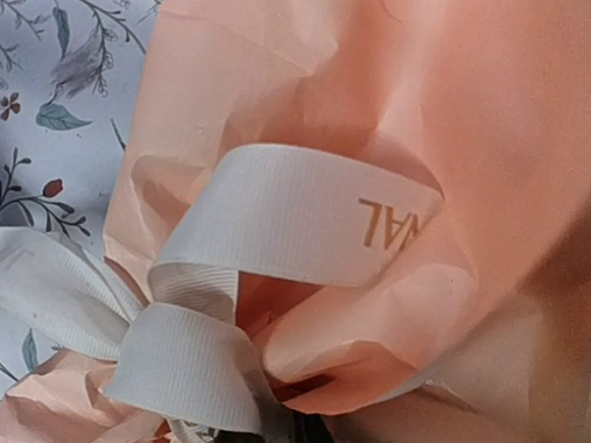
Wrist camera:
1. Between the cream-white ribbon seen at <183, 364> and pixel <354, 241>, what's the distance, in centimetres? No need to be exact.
5 cm
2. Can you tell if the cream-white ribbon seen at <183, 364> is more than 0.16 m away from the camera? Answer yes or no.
no
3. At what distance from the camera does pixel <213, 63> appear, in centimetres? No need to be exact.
9 cm
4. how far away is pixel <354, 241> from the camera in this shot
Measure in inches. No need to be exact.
3 in
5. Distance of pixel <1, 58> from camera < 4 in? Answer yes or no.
no
